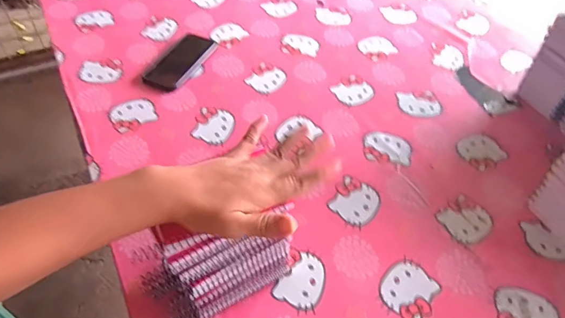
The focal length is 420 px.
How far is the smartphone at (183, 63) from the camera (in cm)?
83.6
